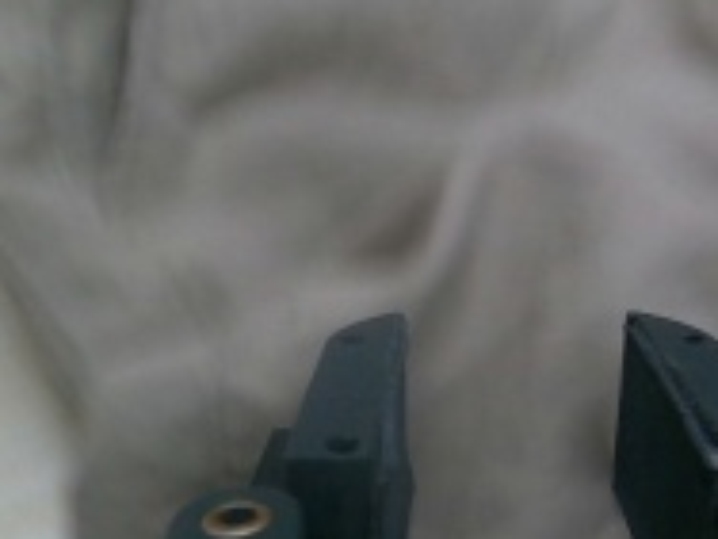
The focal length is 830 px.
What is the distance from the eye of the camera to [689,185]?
0.605 ft

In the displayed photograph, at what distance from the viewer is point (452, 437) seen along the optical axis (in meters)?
0.145

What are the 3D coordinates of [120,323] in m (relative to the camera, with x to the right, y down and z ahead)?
(-0.037, 0.009, 0.134)

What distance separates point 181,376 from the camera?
12.6cm

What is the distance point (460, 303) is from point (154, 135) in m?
0.068

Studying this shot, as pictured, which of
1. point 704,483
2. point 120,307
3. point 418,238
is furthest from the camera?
point 418,238

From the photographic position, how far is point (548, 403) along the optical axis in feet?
0.508

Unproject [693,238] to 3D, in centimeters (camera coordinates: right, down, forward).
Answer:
(7.3, -0.7, 17.7)

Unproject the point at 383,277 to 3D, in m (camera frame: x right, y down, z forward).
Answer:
(0.005, 0.002, 0.164)

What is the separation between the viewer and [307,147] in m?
0.173

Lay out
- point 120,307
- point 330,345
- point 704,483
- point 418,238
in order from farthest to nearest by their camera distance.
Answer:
point 418,238, point 120,307, point 330,345, point 704,483

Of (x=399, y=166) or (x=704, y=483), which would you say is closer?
(x=704, y=483)

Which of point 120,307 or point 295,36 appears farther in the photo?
point 295,36

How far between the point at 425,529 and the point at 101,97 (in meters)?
0.101

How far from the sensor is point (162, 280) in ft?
0.476

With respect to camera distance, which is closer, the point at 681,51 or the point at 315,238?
the point at 315,238

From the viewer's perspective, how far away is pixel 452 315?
0.530 ft

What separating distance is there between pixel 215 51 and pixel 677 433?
4.92 inches

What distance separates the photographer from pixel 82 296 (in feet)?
0.444

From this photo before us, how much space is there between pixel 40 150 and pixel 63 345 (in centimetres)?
3.6

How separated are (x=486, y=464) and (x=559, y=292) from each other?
43 millimetres

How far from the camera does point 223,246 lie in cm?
15.9

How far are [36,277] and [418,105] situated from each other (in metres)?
0.087
